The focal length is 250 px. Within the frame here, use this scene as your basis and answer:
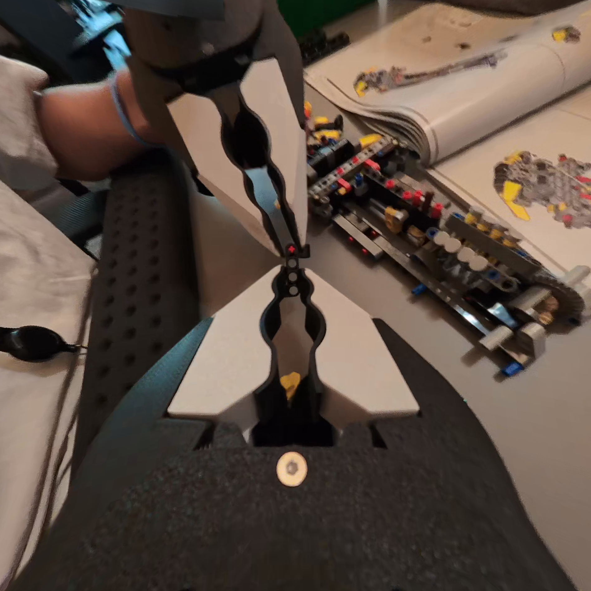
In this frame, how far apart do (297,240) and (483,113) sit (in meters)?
0.185

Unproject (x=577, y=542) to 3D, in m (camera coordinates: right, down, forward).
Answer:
(0.121, 0.106, 0.108)

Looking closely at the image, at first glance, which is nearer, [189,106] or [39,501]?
[189,106]

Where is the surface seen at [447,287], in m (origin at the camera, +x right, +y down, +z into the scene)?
(0.101, -0.006, 0.167)

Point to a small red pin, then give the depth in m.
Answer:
[291,248], 0.144 m

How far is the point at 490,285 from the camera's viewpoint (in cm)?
14.5

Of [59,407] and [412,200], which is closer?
[412,200]

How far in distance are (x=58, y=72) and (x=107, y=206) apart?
104.5 cm

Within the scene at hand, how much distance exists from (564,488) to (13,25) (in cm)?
152.5

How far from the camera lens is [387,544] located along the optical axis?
0.133 feet

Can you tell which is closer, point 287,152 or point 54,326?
point 287,152

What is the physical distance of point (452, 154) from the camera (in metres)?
0.212

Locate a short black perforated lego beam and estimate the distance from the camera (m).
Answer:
(293, 272), 0.140 m

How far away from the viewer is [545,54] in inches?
7.51

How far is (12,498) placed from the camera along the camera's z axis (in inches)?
6.95

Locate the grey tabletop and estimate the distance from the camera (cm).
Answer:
(521, 427), 12.9 cm

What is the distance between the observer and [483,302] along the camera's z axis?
14.4 cm

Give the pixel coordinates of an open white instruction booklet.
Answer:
[483,103]

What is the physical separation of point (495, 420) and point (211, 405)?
14.9 cm

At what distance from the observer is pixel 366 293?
0.183 meters

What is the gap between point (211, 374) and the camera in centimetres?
7.4
